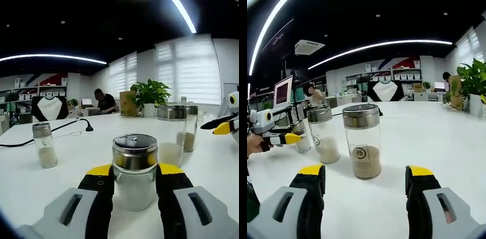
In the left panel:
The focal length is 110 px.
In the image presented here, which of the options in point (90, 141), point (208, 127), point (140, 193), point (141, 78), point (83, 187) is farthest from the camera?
point (141, 78)

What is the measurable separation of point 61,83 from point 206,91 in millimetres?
5240

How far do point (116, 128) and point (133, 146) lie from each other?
0.443m

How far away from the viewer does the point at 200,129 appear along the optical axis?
0.428m

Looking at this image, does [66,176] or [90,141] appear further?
[90,141]

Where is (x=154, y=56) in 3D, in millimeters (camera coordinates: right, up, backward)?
(898, 1744, -2426)

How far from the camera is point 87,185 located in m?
0.069

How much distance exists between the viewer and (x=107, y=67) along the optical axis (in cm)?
415.3

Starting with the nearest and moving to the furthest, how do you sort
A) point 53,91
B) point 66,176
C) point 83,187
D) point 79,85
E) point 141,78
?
point 83,187 → point 66,176 → point 141,78 → point 53,91 → point 79,85

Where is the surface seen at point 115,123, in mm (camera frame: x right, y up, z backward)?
(-24, -26, -662)

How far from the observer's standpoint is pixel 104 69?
4.346 m

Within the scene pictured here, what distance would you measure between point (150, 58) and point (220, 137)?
9.523 feet

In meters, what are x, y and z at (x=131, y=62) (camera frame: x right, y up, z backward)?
(0.334, 1.905, -3.135)

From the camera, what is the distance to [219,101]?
4.569 ft

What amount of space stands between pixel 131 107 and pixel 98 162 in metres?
0.799

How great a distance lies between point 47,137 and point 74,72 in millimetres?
5315

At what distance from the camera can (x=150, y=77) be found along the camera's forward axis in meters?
2.629

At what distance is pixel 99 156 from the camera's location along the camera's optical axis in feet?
0.790

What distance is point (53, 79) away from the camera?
3838 millimetres

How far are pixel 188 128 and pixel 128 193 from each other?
20.7cm

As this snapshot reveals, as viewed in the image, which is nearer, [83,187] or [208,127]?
[83,187]

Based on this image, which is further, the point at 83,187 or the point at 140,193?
the point at 140,193

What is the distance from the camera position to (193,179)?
12.2 centimetres
